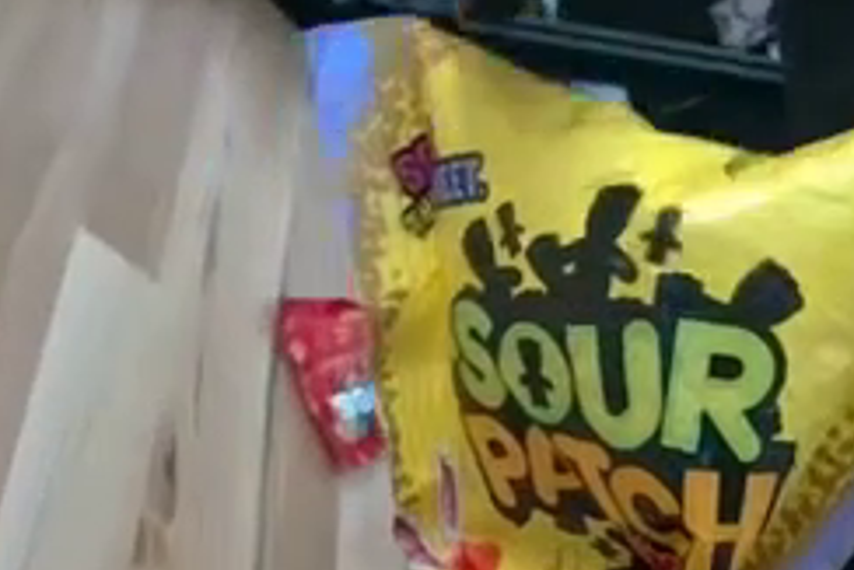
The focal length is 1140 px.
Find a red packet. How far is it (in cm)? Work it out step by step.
Pixel: (316, 323)
Edges: (319, 301), (340, 467)
Span in pixels = sqrt((340 - 319)**2 + (467 - 301)**2) = 167 px
Physical span ~ 7.0 cm
Distance = focal length * physical span / span in pixels = 1140 * 7.0 / 167 = 47.8 cm
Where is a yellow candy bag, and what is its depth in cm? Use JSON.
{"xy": [698, 323], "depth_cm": 9.3}
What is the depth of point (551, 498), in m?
0.103
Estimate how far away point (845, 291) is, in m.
0.092
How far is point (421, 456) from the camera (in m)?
0.111
